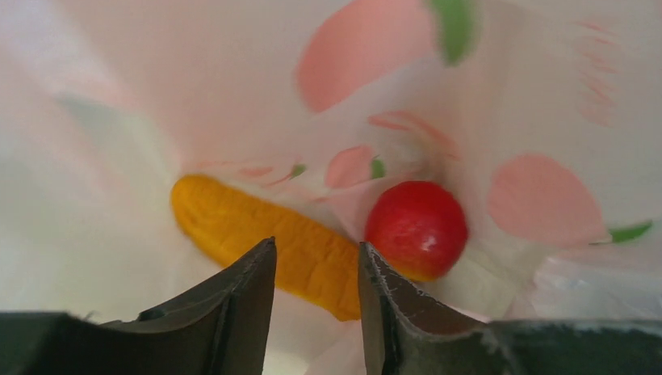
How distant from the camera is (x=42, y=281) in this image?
0.298 metres

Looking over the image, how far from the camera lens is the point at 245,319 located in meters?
0.093

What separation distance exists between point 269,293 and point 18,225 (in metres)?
0.306

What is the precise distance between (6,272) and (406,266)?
0.335 meters

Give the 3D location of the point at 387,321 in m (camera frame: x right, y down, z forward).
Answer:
(0.012, 0.028, 0.073)

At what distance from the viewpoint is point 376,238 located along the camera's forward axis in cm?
23.0

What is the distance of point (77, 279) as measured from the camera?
11.86 inches

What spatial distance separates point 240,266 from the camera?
0.353ft

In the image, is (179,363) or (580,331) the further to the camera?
(179,363)

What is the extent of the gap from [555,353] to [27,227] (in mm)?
396

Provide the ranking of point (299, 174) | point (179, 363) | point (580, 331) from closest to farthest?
point (580, 331)
point (179, 363)
point (299, 174)

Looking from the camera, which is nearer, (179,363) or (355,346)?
(179,363)

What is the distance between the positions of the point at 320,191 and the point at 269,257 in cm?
13.8

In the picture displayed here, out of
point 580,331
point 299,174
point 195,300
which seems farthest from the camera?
point 299,174

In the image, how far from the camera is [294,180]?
0.264 m

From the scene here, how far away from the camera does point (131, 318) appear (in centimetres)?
29.7

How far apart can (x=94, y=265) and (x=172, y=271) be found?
0.069 meters

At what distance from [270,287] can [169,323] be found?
6.8 centimetres

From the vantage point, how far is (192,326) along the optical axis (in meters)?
0.062

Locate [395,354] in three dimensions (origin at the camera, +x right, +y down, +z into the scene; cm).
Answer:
(1.2, 3.0, 6.2)

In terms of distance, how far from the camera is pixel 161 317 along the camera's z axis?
6.9cm

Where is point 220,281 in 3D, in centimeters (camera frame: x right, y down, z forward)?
(-3.0, 2.6, 9.6)

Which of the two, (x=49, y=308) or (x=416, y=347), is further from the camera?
(x=49, y=308)
